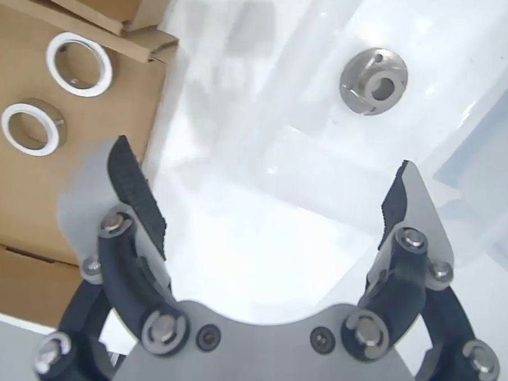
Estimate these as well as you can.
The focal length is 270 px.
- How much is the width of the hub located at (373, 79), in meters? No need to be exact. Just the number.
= 0.06
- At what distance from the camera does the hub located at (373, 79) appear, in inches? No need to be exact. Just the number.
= 8
